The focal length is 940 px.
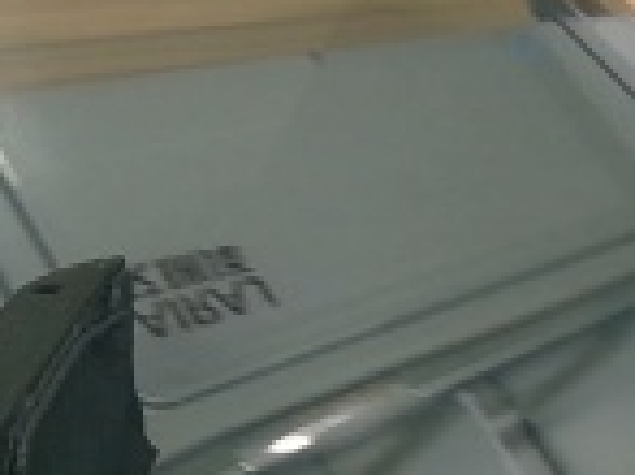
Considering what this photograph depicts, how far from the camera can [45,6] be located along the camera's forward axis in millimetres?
233

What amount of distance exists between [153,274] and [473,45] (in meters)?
0.135

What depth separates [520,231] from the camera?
0.232 metres

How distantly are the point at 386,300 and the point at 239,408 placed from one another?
4.6cm

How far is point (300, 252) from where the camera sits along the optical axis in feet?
0.659

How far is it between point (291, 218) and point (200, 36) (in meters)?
0.067

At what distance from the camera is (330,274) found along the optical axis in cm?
20.0

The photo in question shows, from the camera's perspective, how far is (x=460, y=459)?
0.593 ft

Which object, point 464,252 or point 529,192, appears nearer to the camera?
point 464,252

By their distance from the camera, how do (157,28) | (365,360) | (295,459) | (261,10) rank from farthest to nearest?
(261,10) > (157,28) > (365,360) > (295,459)

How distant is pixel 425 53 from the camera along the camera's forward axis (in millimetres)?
263

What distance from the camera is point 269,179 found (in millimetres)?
211

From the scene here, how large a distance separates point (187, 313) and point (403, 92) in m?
0.098

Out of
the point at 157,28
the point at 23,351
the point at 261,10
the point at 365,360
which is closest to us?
the point at 23,351

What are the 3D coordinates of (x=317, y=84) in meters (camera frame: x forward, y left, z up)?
(0.237, 0.000, 0.038)

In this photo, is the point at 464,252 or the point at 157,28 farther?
the point at 157,28

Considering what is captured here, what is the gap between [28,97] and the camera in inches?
7.83

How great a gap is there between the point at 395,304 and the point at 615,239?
7.5cm

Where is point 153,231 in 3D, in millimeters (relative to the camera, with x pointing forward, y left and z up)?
(189, 33, 1)

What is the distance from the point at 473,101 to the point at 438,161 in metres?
0.030

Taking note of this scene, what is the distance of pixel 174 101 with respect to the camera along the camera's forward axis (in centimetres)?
21.4

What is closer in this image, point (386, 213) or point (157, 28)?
point (386, 213)

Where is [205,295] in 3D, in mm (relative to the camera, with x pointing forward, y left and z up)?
(184, 22, -12)
